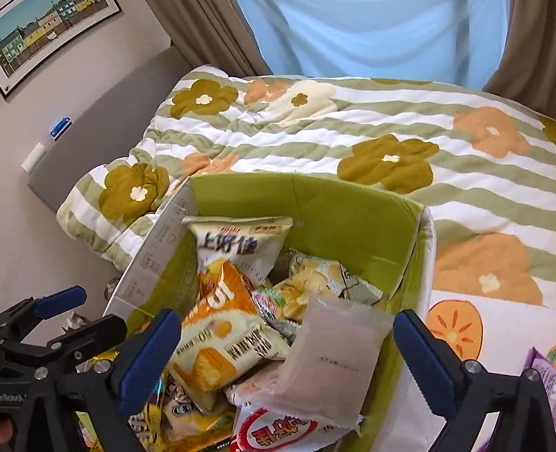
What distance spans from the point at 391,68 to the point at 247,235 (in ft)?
4.122

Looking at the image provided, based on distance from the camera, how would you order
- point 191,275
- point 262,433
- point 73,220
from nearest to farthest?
point 262,433
point 191,275
point 73,220

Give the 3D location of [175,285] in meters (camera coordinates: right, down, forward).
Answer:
(-0.121, 0.069, 0.275)

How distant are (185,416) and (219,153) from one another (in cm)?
82.9

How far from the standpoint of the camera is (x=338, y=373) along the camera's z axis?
0.151m

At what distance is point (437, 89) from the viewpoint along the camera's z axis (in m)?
0.690

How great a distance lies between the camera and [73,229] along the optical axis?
2.220 ft

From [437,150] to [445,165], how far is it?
61mm

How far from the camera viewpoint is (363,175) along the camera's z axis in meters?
0.595

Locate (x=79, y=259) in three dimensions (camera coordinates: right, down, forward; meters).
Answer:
(-0.948, 0.144, 0.923)

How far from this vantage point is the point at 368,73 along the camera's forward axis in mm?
1081

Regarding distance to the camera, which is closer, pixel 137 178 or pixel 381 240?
pixel 381 240

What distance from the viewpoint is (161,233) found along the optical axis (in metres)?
0.257

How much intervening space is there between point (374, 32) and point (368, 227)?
1.201m

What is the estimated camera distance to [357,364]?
153 mm

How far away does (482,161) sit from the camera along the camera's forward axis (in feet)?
1.655

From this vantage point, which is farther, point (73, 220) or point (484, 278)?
point (73, 220)

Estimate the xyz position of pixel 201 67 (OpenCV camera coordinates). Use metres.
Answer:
(-0.401, -0.827, 1.083)

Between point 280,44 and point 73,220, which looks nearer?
point 73,220

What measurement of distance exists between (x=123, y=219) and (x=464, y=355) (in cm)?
91.9

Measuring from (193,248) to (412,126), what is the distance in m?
0.711

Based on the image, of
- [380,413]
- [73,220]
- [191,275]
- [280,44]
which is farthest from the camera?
[280,44]

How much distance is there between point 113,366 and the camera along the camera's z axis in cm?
6.3
